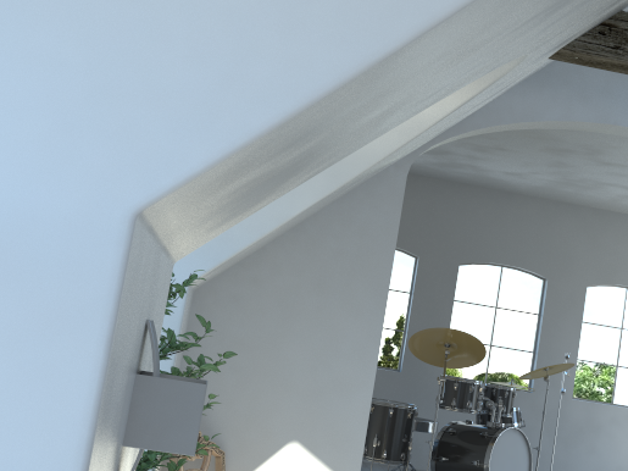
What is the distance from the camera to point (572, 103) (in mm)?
5984

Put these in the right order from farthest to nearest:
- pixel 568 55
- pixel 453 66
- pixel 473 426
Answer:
1. pixel 473 426
2. pixel 568 55
3. pixel 453 66

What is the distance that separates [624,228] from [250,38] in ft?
34.4

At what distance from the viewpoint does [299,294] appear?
18.9 ft

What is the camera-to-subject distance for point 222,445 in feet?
18.6

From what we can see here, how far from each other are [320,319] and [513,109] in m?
1.58

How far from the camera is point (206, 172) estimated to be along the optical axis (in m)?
1.39

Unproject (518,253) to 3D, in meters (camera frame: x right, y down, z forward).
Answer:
(2.14, 0.18, 11.18)

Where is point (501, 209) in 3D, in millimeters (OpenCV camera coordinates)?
(1961, -273, 11193)

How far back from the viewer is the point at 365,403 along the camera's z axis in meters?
5.76

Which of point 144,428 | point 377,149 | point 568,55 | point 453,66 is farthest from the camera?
point 568,55

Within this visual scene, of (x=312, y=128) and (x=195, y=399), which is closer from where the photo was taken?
(x=312, y=128)

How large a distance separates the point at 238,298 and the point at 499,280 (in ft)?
19.6

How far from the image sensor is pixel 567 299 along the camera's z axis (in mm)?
11187

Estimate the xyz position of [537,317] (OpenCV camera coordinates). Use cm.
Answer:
(234, 86, 1125)

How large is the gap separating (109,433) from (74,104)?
49 centimetres

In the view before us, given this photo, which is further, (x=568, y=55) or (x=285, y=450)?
(x=285, y=450)

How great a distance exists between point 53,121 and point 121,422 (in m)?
0.63

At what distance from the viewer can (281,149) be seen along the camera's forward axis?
5.48 feet

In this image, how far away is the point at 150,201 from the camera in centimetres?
138

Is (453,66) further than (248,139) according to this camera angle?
Yes

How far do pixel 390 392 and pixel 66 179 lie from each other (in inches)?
385

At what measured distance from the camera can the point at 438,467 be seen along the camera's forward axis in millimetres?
8822
